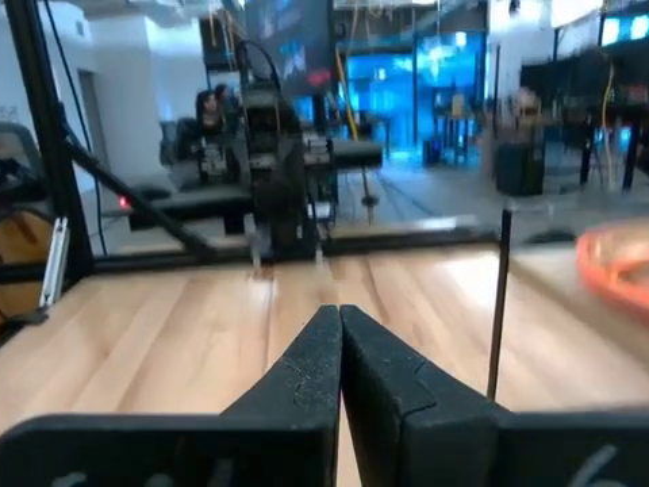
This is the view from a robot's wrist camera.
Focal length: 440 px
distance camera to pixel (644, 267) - 260 mm
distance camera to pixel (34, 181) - 924 mm
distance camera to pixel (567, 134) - 4634 mm
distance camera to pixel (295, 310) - 575 mm
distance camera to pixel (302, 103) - 1196 mm
